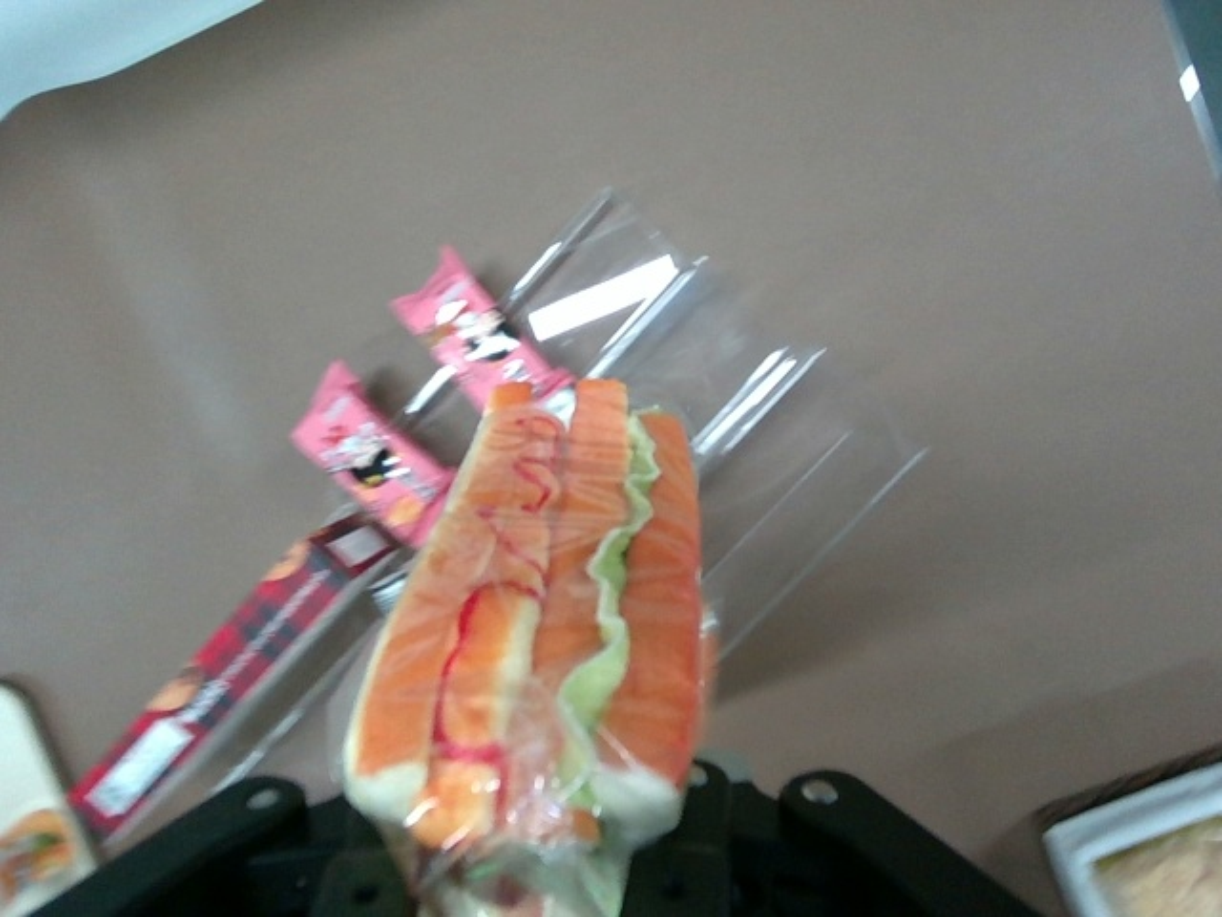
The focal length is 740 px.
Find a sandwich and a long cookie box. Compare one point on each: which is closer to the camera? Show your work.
Sandwich: pixel (545, 614), depth: about 11.0 cm
Long cookie box: pixel (228, 688), depth: about 44.3 cm
Compare the depths: 11.0 < 44.3
Closer to the camera: sandwich
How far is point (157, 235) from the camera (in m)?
0.541
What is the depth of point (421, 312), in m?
0.461
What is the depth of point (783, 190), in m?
0.503
